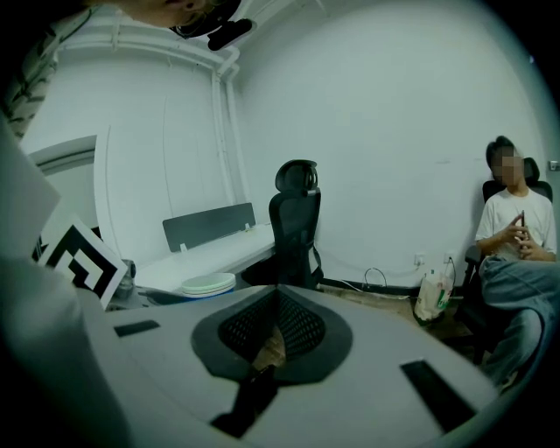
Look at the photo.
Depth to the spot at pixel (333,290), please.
118.3 cm
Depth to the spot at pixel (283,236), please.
64.9 cm
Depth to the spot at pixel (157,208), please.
79.0 cm
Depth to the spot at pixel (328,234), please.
113.1 cm
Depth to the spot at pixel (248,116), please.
132.1 cm
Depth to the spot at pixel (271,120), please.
116.3 cm
